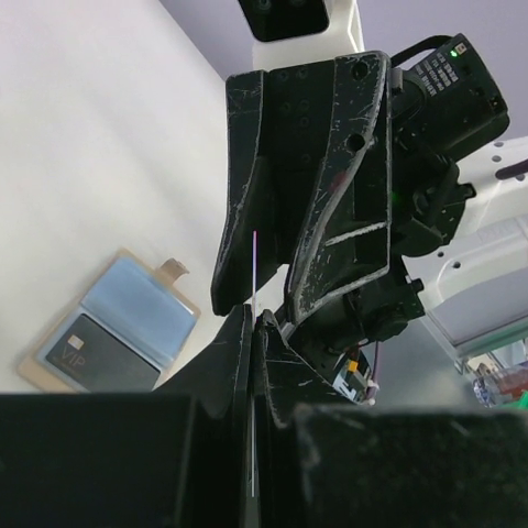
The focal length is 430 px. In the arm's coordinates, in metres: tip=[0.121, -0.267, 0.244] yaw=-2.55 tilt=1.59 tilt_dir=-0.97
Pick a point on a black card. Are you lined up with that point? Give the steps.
Black card: at (105, 365)
Spot straight below the gripper: (43, 469)
Gap right in the picture ≈ 0.021 m
Gap up in the picture ≈ 0.082 m
Picture right, in the arm's axes = (cos(yaw), sin(yaw)) = (cos(-2.55), sin(-2.55)) = (-0.830, -0.558)
Picture up, in the arm's axes = (-sin(yaw), cos(yaw)) = (0.558, -0.830)
Move = gap right × picture right + gap up × picture up = 0.021 × (-0.830, -0.558) + 0.082 × (0.558, -0.830) = (0.028, -0.080) m
Goal = tip + move = (0.121, -0.267) + (0.028, -0.080) = (0.149, -0.347) m
Distance to move = √(0.028² + (-0.080)²) = 0.085 m
Lined up (within 0.02 m)? 0.085 ≥ 0.02, so no
